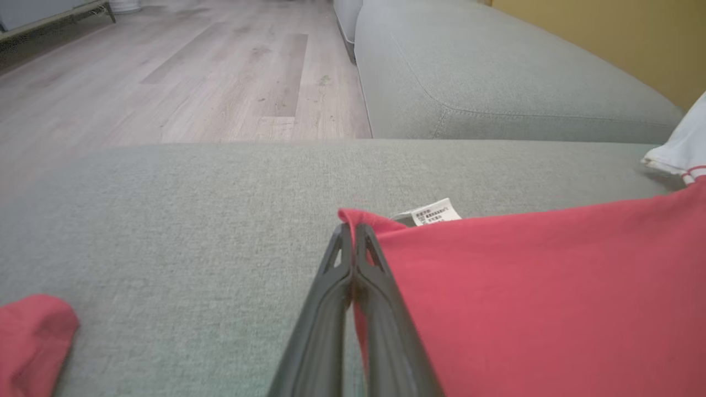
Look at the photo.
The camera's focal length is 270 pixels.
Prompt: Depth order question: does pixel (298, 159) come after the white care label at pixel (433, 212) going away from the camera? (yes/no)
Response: yes

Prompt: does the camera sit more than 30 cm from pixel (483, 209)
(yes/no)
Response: no

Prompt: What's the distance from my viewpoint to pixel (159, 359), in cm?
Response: 12.1

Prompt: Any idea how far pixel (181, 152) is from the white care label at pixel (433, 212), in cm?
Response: 23.0

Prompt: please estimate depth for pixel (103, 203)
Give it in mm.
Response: 193

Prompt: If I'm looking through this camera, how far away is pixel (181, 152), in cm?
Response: 24.7

